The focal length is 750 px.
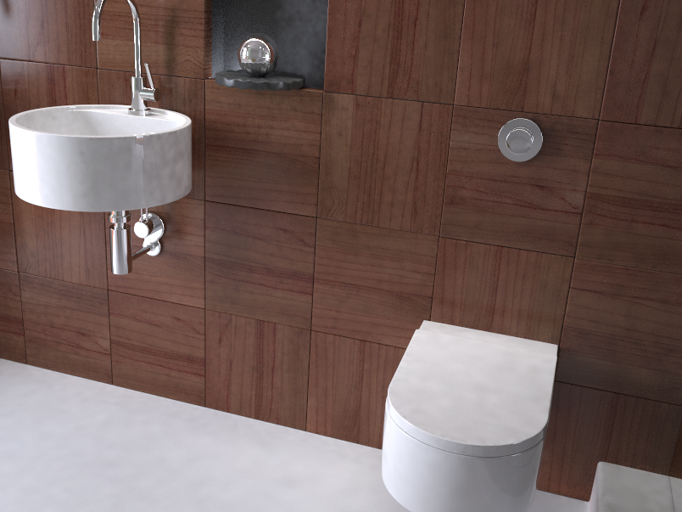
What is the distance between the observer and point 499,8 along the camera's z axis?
162 centimetres

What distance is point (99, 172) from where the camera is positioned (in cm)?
161

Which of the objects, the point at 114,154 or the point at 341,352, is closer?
the point at 114,154

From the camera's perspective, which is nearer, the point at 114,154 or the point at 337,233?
the point at 114,154

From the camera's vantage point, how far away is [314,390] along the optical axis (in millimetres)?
2079

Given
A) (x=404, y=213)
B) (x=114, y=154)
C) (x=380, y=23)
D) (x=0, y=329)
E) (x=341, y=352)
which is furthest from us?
(x=0, y=329)

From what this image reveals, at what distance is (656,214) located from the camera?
165 centimetres

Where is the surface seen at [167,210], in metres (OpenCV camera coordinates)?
(-0.47, -0.13, 2.04)

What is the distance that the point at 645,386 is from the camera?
70.1 inches

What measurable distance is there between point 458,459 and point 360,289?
65cm

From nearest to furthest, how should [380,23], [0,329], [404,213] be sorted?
[380,23]
[404,213]
[0,329]

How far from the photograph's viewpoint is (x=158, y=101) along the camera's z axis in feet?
6.38

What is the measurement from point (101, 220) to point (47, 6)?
59 cm

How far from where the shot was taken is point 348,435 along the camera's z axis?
2092 millimetres

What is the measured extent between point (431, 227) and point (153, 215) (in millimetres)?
766

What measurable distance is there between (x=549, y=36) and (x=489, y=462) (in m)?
0.89

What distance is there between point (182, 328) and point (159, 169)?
2.02 ft

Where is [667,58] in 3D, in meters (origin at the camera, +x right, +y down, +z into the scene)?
(0.67, -0.40, 1.55)

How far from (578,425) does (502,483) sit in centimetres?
54

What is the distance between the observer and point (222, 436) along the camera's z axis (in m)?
2.09

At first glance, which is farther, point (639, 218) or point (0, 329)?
point (0, 329)

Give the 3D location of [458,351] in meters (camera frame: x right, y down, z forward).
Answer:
(0.26, 0.22, 1.70)

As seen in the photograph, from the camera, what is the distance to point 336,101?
180cm
